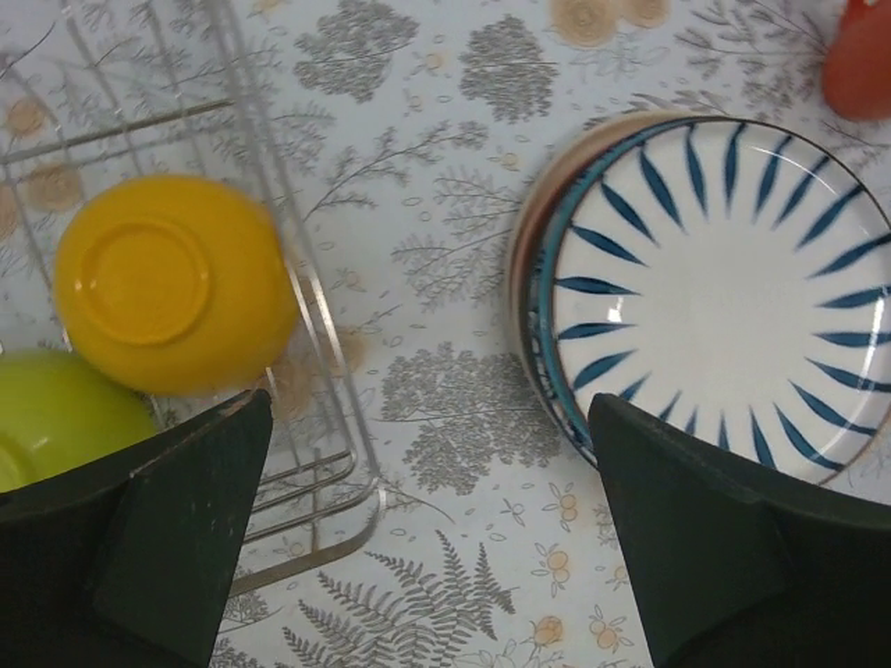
Robot, how far forward along the gripper's pointing direction is the orange-yellow bowl at (174,298) from your fingertips? In cm, please. -> 7.3
quick check: the orange-yellow bowl at (174,298) left or right of the tool tip -> left
How far forward is the lime-green bowl at (66,416), measured from the fingertips along where the gripper points? In cm, please. -> 4.2
Operator check: the lime-green bowl at (66,416) left or right of TCP? -> left
